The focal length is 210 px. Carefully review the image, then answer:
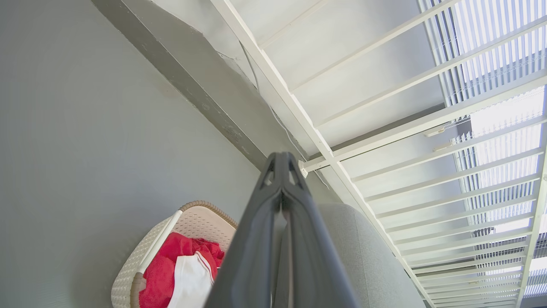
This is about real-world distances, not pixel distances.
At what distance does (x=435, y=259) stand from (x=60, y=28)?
2.23 metres

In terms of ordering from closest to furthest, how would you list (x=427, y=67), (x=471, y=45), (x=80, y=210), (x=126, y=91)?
(x=80, y=210), (x=126, y=91), (x=471, y=45), (x=427, y=67)

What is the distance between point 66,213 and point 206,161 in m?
0.36

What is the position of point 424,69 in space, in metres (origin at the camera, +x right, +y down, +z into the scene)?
(0.665, -0.340, 0.887)

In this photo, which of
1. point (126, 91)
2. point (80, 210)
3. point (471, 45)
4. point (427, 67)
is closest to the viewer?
point (80, 210)

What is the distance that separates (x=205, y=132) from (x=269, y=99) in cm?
43.3

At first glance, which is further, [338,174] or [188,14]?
[338,174]

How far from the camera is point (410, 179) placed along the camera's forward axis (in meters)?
1.09

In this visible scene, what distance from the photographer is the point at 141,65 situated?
1.957 feet

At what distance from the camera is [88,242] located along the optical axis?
1.164 feet

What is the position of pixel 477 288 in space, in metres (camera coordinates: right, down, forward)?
(1.606, 1.112, 1.498)

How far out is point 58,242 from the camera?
32.2 cm

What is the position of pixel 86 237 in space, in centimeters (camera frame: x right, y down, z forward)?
(-33.3, 16.1, 35.5)

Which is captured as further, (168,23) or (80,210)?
(168,23)

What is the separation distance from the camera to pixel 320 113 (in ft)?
3.65

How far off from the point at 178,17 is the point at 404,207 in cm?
145.8

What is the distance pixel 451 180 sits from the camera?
103.3 centimetres

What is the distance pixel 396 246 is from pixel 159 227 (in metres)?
1.55

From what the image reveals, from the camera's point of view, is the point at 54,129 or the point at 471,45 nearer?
the point at 54,129

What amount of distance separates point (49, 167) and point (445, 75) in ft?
3.82

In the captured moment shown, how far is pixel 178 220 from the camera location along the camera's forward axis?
0.47 meters

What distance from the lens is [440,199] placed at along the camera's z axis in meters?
1.09

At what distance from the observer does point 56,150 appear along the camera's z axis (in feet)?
1.20
